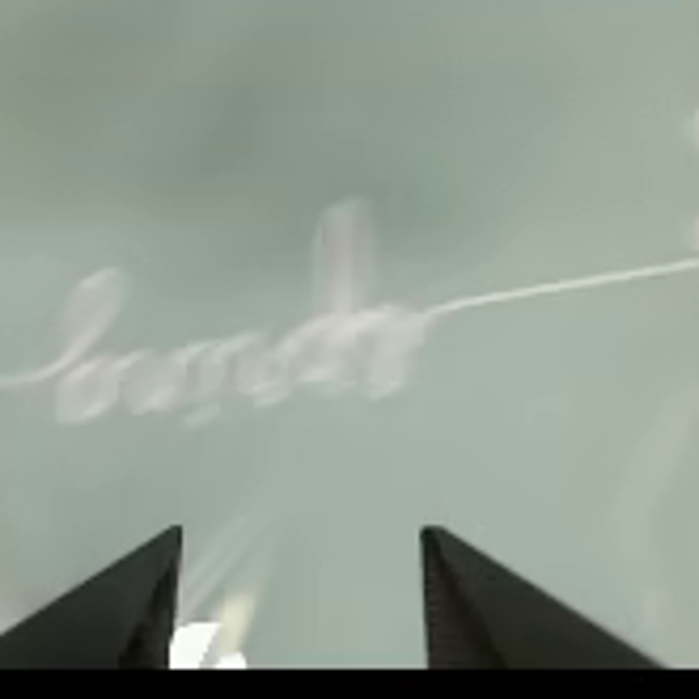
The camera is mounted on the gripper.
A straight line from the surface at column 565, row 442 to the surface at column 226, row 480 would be 9.0 centimetres long.
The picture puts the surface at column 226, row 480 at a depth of 26.0 centimetres.
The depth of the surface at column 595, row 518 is 23.6 centimetres.
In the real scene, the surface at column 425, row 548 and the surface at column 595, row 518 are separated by 6.4 centimetres, point to point.
